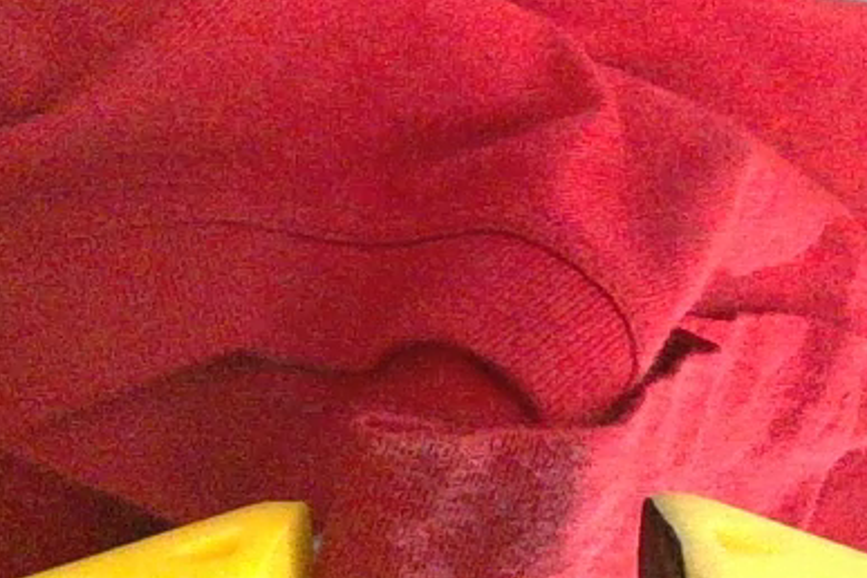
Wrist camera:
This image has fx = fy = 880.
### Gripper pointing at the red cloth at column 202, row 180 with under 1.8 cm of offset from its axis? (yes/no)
No

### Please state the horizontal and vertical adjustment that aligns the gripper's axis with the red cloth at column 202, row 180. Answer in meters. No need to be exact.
Shift 0.04 m to the left and 0.03 m up.

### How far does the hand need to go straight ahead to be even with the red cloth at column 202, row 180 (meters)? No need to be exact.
About 0.03 m, forward only.

